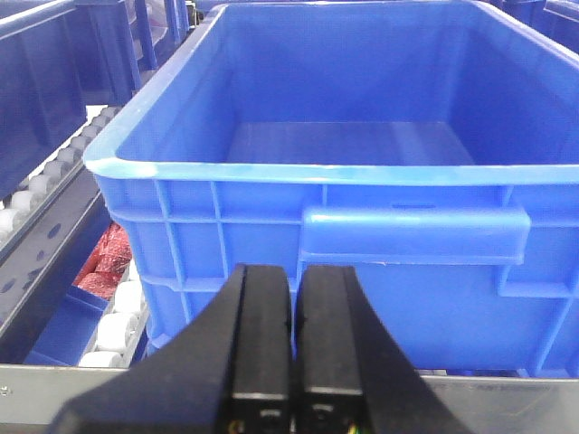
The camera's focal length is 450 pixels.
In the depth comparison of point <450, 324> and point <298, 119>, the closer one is point <450, 324>.
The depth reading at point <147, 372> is 73 mm.
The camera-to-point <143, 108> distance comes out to 279 mm.
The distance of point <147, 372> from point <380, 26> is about 567 mm.
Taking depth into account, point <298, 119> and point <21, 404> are 464 mm apart.
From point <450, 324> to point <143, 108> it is 227 mm.
